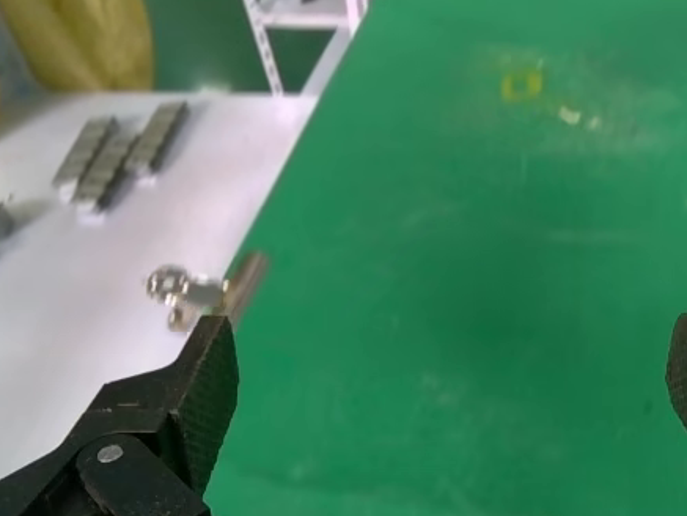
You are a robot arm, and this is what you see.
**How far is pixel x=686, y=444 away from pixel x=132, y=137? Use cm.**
That's roughly 60.6 centimetres.

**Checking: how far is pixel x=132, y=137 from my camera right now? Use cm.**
Around 73.2 centimetres.

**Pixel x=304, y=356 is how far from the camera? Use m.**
Approximately 0.385 metres.

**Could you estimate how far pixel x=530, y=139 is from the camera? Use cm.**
48.8 centimetres or so.

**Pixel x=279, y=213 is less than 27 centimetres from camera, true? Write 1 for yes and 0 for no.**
0

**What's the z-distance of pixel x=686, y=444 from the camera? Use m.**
0.310 metres from the camera.

